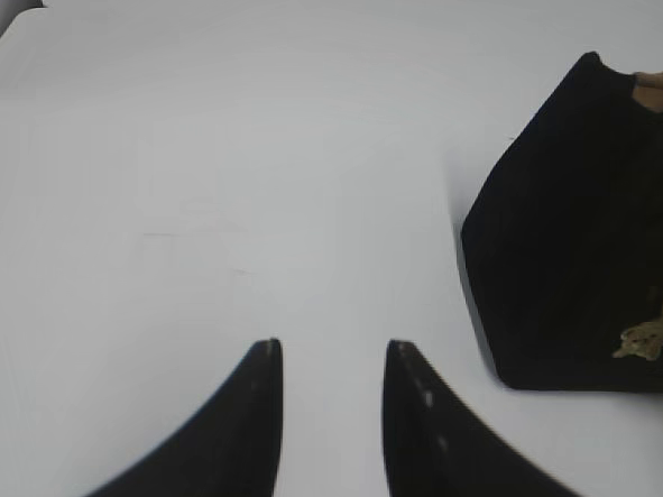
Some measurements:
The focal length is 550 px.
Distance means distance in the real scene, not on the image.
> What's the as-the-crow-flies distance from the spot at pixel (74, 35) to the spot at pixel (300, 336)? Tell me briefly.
approx 0.52 metres
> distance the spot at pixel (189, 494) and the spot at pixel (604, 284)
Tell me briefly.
Approximately 0.32 metres.
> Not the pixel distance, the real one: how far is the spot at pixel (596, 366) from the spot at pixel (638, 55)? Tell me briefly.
Close to 0.58 metres.
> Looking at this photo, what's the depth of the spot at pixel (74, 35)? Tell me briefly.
Close to 0.69 metres.
